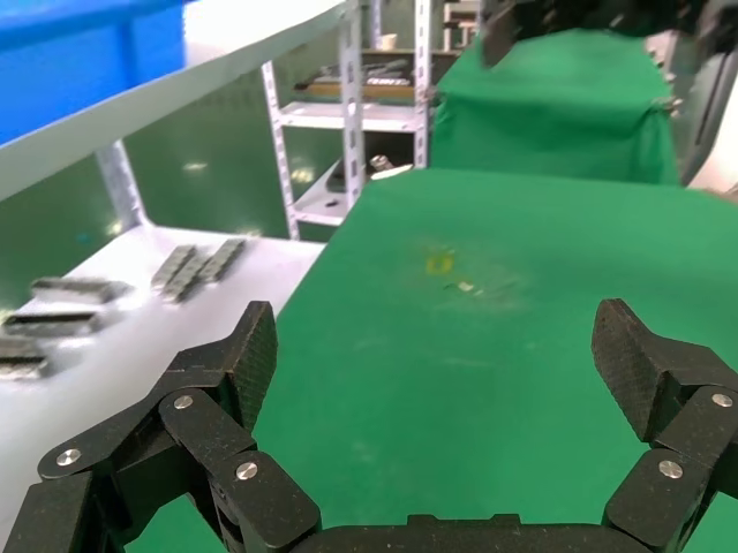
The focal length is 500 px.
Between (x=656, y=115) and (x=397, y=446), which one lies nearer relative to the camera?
(x=397, y=446)

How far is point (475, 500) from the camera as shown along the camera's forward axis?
38.2 cm

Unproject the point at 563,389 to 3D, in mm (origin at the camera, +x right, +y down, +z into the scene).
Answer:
(185, 108, 466)

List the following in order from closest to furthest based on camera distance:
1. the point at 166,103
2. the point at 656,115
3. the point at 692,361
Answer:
the point at 692,361
the point at 166,103
the point at 656,115

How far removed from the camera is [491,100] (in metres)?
1.275

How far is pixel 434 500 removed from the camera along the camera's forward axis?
0.384 m

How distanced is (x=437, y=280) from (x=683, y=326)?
0.278 metres

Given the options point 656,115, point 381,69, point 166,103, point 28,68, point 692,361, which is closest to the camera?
point 692,361

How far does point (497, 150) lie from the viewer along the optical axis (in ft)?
4.416

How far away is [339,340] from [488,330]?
6.35 inches

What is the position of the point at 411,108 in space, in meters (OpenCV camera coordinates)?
(0.131, -0.513, 1.533)

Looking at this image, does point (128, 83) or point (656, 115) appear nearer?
point (128, 83)

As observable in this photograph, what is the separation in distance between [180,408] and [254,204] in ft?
8.920

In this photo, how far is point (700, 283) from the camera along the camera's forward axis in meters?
0.586

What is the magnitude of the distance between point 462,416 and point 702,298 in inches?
13.46

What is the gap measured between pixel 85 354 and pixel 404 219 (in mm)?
484

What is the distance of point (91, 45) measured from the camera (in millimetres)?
299

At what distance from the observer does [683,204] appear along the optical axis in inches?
29.27

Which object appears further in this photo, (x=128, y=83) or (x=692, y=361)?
(x=128, y=83)

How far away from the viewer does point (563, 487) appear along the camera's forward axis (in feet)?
1.265

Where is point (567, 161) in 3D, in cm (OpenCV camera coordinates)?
(53.7, -30.9, 132.3)

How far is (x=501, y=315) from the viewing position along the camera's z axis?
0.558m

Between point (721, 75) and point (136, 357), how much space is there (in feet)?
6.177
